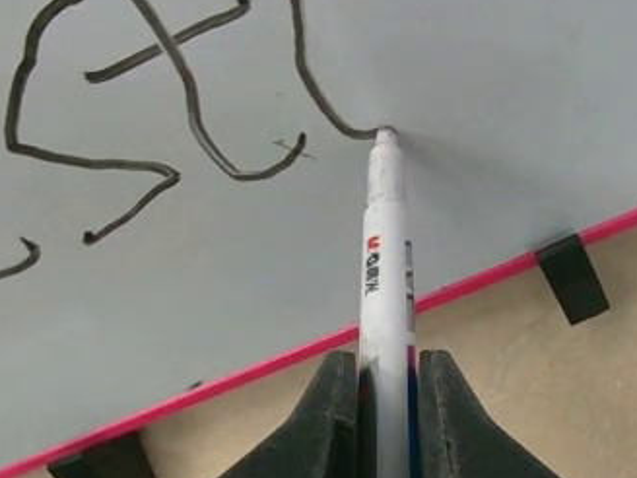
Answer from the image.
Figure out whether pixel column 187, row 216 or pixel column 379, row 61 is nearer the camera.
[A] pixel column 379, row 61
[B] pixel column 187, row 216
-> [A] pixel column 379, row 61
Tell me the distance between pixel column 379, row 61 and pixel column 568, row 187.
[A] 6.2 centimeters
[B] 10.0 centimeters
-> [A] 6.2 centimeters
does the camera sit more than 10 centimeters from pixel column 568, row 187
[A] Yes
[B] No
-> [A] Yes
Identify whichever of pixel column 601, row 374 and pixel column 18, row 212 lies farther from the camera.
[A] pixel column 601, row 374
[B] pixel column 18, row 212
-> [A] pixel column 601, row 374
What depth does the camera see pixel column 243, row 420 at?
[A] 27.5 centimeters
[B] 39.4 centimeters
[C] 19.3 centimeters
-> [A] 27.5 centimeters
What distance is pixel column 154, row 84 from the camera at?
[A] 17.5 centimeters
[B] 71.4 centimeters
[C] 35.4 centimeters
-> [A] 17.5 centimeters
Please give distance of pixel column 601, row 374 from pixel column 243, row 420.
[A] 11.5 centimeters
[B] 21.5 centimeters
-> [A] 11.5 centimeters
